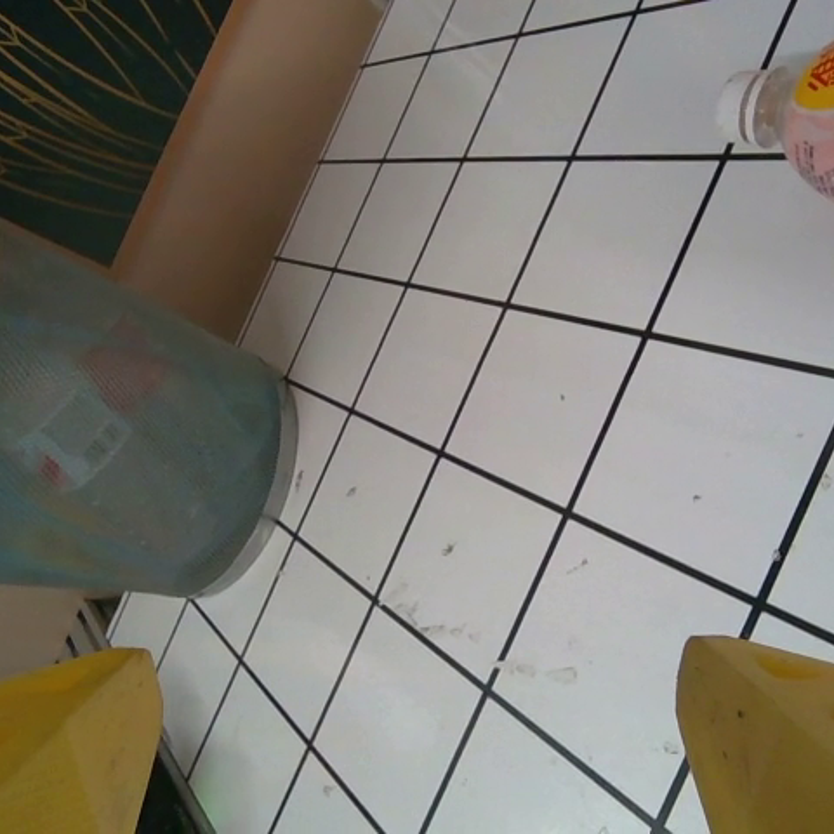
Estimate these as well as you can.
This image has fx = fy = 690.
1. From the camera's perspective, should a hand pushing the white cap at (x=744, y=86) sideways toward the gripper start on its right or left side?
right
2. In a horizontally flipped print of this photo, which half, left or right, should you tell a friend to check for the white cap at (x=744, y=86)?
left
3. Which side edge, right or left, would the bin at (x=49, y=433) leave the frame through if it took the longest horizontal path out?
right
